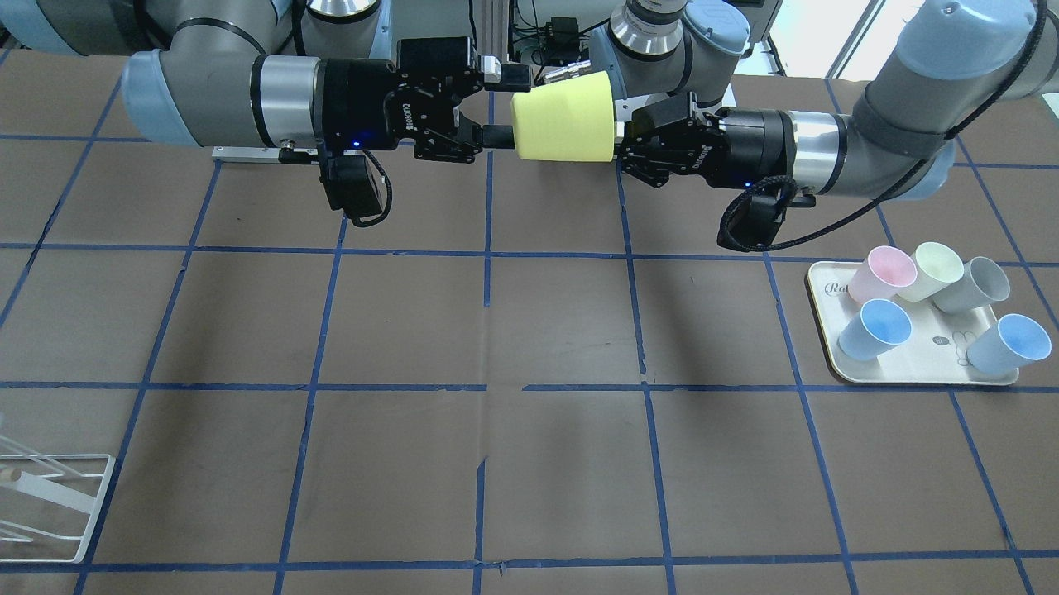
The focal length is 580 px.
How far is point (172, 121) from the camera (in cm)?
46.3
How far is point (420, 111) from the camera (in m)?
0.482
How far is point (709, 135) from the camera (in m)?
0.513
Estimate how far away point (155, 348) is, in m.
0.859
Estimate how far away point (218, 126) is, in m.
0.469
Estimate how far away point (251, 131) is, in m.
0.474
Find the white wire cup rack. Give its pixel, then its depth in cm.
(91, 504), 73.3 cm
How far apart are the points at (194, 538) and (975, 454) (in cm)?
107.9
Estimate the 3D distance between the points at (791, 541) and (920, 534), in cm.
17.6
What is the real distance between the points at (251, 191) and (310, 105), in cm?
63.5
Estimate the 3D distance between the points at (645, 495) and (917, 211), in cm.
75.3
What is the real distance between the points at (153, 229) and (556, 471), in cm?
77.1
